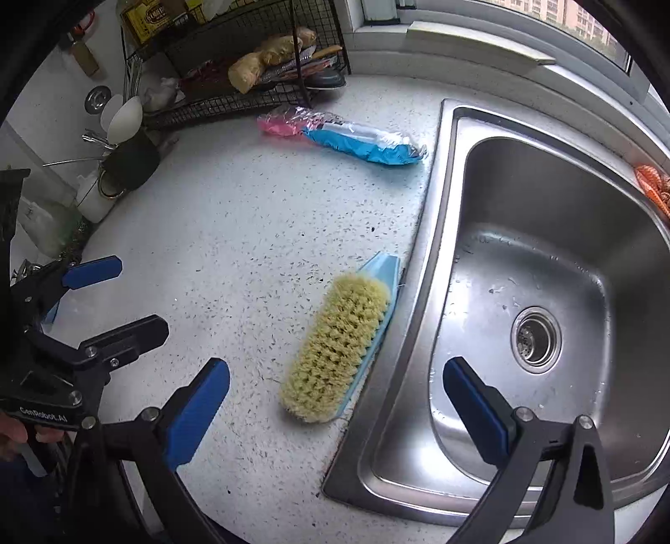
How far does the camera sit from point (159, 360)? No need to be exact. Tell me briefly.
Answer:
Approximately 18 cm.
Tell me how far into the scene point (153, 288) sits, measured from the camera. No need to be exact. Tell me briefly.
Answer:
It's 21 cm away.
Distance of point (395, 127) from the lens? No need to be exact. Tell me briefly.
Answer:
Somewhere near 23 cm.
